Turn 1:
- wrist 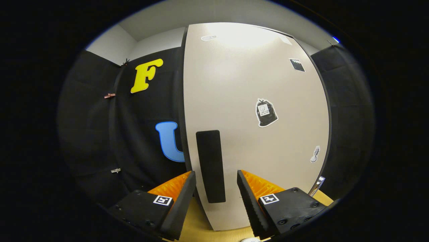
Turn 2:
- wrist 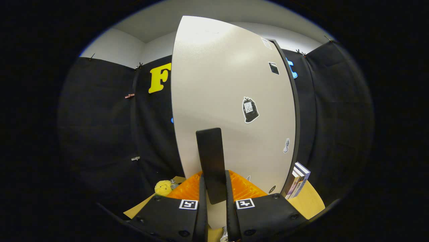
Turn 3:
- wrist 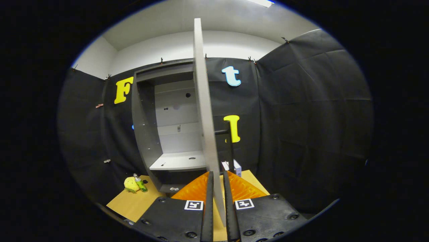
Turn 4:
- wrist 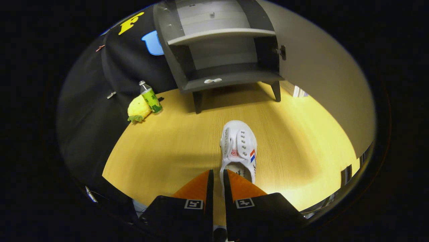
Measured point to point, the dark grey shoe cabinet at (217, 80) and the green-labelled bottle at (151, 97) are 32.6cm apart.
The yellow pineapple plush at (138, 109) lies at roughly 45.2cm from the camera.
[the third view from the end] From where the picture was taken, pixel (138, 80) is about 82.5cm away.
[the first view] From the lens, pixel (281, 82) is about 18.2cm away.
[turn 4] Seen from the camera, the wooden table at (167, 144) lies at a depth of 33.2cm.
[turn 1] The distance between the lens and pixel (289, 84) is 18.3cm.
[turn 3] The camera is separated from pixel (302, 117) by 66.6cm.
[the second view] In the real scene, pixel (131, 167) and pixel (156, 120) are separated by 59.0cm, point to point.
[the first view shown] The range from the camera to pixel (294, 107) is 18.3cm.
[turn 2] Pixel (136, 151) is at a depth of 82.2cm.
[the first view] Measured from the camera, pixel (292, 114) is 18.3cm away.
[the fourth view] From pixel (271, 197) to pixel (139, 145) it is 46.1cm.
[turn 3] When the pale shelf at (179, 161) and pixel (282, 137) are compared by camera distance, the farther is pixel (282, 137).
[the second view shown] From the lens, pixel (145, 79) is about 82.4cm away.
